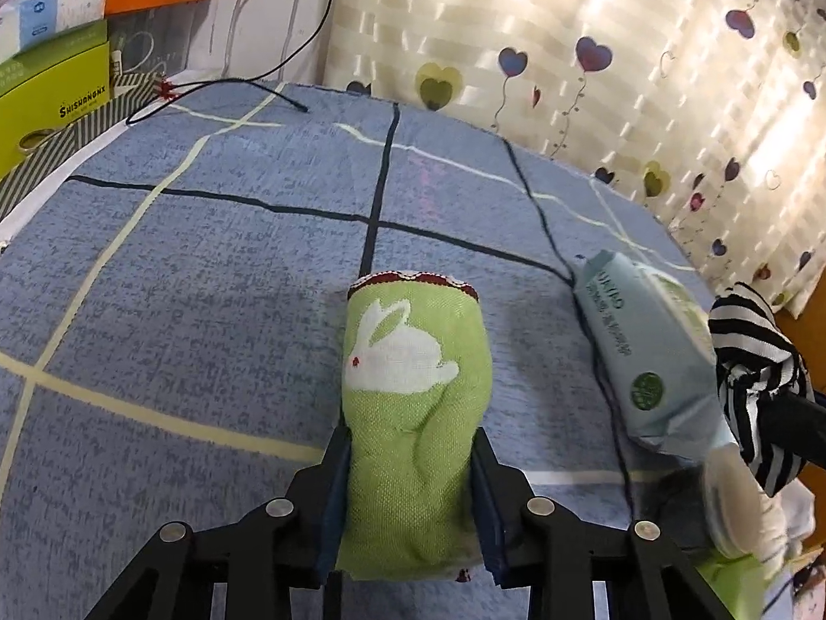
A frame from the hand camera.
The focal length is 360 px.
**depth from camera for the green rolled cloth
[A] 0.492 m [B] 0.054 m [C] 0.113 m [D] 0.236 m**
C

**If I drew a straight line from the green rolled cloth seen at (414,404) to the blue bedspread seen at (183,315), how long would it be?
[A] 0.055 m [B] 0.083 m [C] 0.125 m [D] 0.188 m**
C

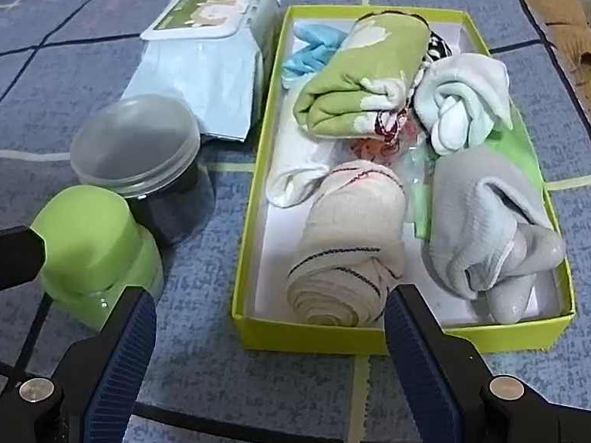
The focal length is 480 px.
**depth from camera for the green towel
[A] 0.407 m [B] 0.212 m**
B

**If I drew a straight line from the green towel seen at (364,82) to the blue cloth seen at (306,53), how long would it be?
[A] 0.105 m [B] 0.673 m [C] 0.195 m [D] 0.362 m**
A

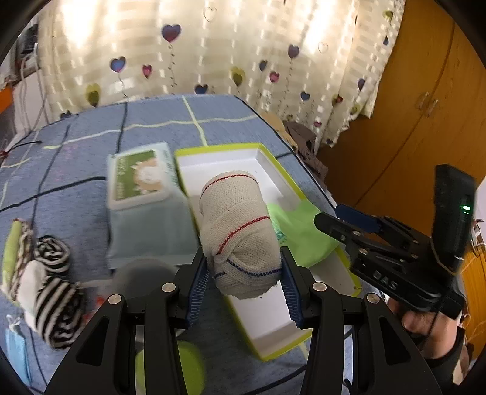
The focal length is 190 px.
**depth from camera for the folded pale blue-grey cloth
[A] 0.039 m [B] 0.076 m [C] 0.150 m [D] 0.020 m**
C

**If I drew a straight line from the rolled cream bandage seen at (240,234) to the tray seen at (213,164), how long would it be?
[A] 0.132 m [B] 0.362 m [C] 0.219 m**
C

